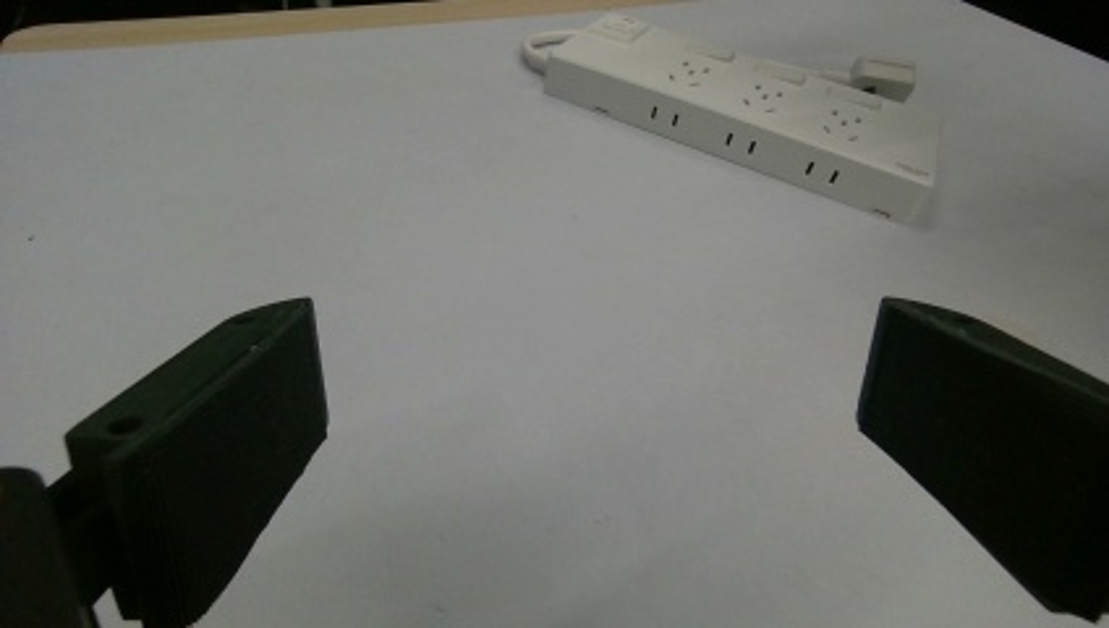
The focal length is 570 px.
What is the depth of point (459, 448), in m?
0.175
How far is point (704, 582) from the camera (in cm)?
15.5
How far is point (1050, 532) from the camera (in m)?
0.067
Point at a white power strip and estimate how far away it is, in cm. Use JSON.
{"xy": [759, 111], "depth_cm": 30.2}
